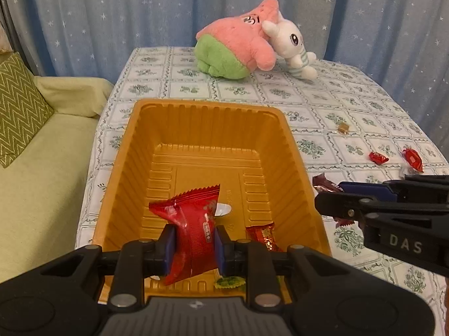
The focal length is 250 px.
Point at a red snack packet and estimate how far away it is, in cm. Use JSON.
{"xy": [192, 209], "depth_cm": 15.6}
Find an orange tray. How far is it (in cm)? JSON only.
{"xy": [178, 147], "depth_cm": 37.3}
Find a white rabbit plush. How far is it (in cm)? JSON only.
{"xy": [285, 40], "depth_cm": 48.3}
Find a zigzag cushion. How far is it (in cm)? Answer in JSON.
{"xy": [4, 104], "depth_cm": 74.1}
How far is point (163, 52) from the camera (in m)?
0.650
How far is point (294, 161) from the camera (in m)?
0.277
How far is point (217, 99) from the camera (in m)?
0.472
